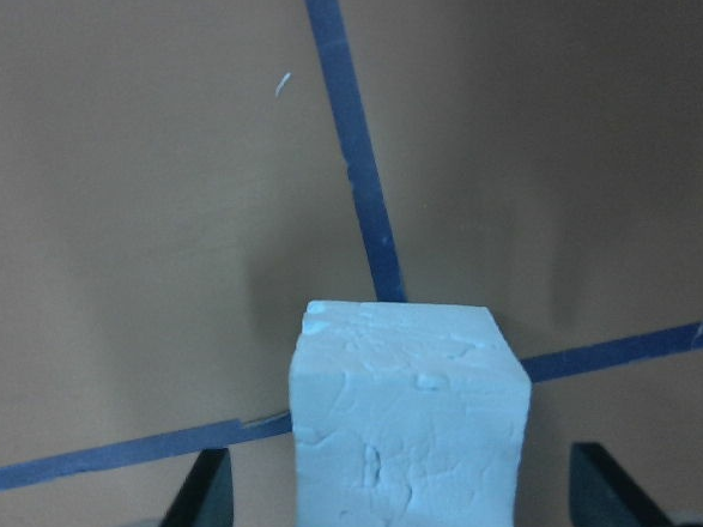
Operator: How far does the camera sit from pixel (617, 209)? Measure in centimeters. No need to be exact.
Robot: about 18 centimeters
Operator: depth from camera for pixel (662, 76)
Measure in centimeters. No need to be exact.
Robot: about 17 centimeters
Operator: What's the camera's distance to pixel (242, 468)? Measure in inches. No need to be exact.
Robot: about 8 inches
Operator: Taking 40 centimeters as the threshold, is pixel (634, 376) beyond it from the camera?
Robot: no
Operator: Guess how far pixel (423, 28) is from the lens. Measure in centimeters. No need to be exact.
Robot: about 17 centimeters
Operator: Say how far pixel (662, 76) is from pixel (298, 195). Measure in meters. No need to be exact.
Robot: about 0.12 meters
